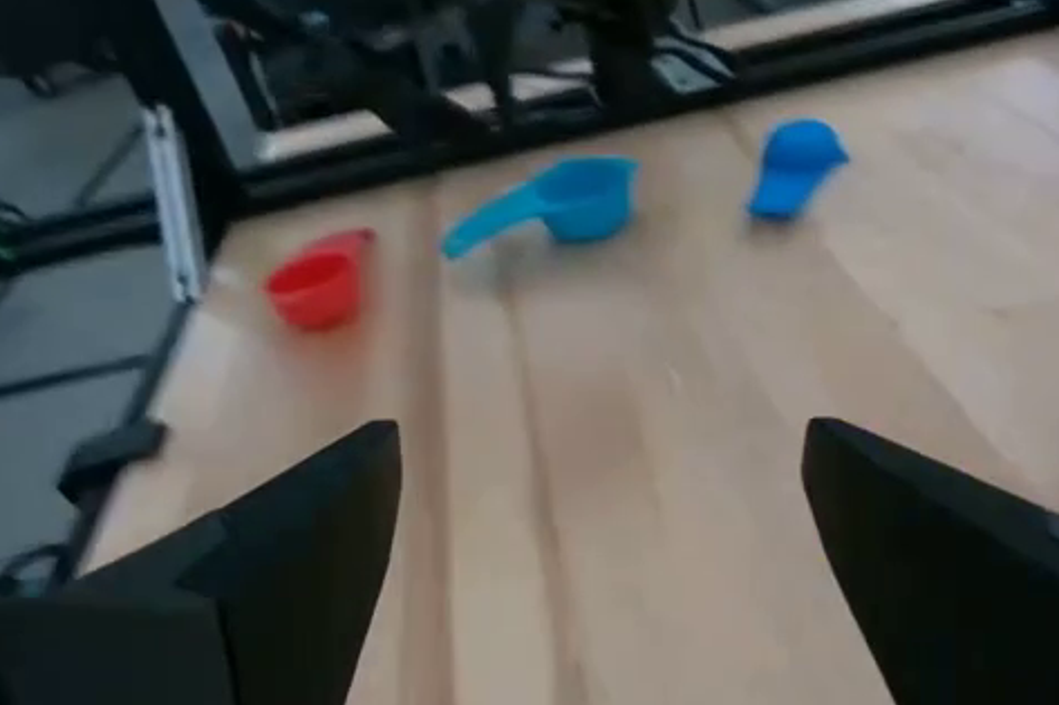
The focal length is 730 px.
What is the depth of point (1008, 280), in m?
0.367
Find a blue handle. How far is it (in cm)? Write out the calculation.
Position in the image: (518, 207)
Opposite edges: (441, 245), (537, 197)
Size in pixels = √((537 - 441)² + (245 - 197)²) = 107 px
Physical size ≈ 7.0 cm
Distance = focal length × physical size / size in pixels = 730 × 7.0 / 107 = 47.8 cm
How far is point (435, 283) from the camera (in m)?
0.474
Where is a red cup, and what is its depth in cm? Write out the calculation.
Position in the image: (314, 285)
Opposite edges: (275, 309), (361, 266)
Size in pixels = √((361 - 275)² + (309 - 266)²) = 96 px
Physical size ≈ 5.9 cm
Distance = focal length × physical size / size in pixels = 730 × 5.9 / 96 = 44.9 cm
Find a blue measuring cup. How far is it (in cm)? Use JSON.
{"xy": [574, 195], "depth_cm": 49.0}
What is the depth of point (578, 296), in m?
0.431
